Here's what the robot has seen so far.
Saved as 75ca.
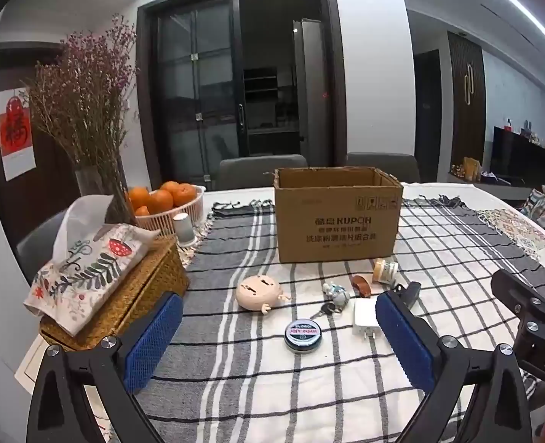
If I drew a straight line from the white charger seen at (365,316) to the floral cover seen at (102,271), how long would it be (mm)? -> about 355 mm
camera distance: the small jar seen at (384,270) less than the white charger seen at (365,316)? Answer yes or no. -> no
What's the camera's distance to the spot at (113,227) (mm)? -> about 293 mm
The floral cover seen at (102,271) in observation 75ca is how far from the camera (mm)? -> about 239 mm
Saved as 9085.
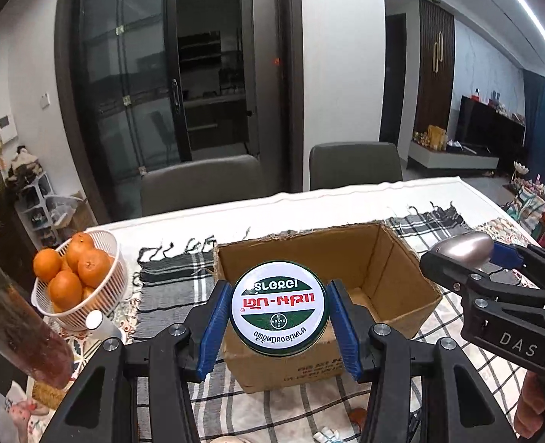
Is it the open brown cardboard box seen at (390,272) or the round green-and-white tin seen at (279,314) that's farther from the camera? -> the open brown cardboard box
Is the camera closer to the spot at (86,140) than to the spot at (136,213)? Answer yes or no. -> yes
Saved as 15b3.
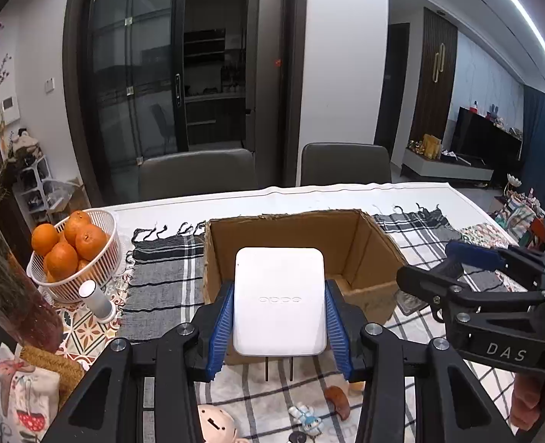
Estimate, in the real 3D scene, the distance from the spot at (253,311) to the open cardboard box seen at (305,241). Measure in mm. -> about 259 mm
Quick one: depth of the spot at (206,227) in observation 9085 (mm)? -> about 565 mm
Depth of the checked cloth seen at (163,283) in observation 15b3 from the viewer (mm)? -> about 398 mm
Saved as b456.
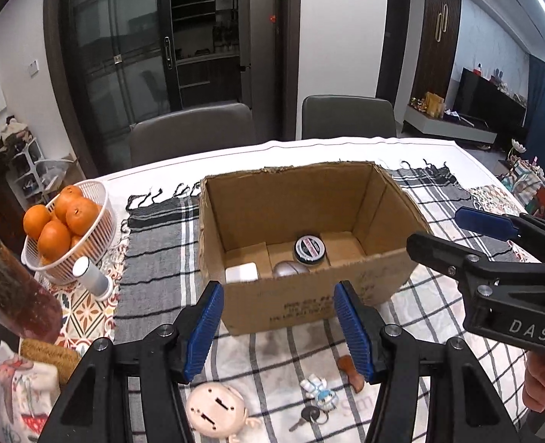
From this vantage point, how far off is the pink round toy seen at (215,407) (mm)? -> about 189 mm
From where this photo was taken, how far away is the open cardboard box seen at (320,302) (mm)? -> about 235 mm
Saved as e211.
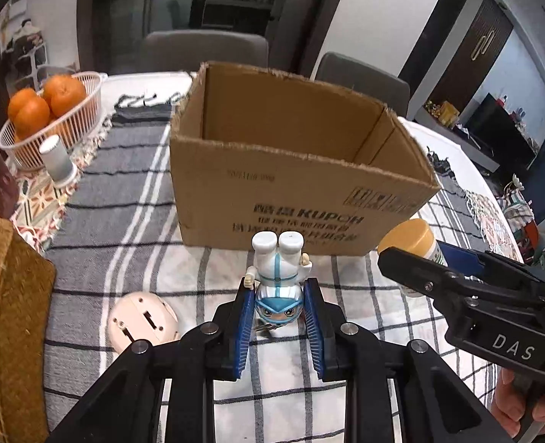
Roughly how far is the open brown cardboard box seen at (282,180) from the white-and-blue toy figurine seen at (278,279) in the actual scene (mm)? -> about 81 mm
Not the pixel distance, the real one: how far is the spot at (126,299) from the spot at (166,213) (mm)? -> about 122 mm
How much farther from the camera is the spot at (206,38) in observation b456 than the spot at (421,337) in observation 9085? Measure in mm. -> 2181 mm
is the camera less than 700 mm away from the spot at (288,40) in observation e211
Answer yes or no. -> no
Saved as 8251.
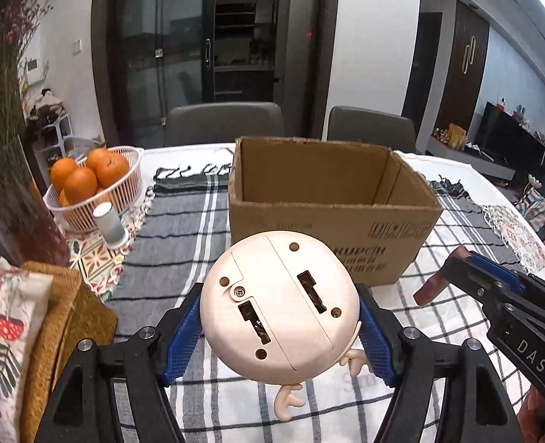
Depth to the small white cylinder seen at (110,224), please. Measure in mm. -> about 317 mm
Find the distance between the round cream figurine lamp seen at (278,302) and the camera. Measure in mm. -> about 87 mm
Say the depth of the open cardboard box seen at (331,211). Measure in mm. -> about 204 mm
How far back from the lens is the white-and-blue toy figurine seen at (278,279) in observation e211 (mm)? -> about 107 mm
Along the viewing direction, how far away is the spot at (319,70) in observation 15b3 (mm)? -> about 1212 mm
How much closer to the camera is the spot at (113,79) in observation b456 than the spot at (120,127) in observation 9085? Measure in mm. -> 192 mm
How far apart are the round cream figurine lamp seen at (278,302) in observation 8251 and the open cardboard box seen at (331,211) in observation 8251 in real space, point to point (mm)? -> about 134 mm
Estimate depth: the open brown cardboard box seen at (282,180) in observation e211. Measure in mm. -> about 165 mm
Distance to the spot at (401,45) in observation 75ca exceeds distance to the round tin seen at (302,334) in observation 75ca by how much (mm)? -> about 936 mm
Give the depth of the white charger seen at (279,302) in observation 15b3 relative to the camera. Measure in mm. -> about 103 mm
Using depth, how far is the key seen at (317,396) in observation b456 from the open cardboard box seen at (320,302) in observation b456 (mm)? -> about 114 mm
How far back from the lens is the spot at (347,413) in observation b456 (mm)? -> about 203 mm
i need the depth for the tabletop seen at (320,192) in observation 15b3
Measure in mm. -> about 697 mm
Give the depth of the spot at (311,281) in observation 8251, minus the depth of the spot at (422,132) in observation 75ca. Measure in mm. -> -2787 mm
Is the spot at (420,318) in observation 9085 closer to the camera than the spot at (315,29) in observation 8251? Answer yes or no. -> yes
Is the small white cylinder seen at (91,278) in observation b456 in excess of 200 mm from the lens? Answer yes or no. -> yes
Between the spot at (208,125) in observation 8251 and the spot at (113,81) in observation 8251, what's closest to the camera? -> the spot at (208,125) in observation 8251
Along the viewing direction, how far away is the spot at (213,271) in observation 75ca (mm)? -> about 440 mm
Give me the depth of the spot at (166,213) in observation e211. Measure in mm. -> about 268 mm
